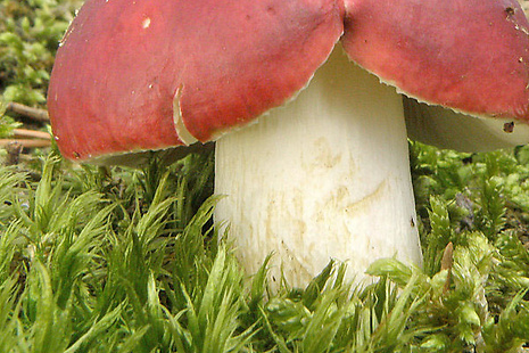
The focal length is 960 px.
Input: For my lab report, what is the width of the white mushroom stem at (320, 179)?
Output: 1.6 inches, roughly.
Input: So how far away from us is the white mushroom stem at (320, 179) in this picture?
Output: The camera is 6.9 inches from the white mushroom stem at (320, 179).
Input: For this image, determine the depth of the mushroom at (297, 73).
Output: I'd estimate 6.3 inches.
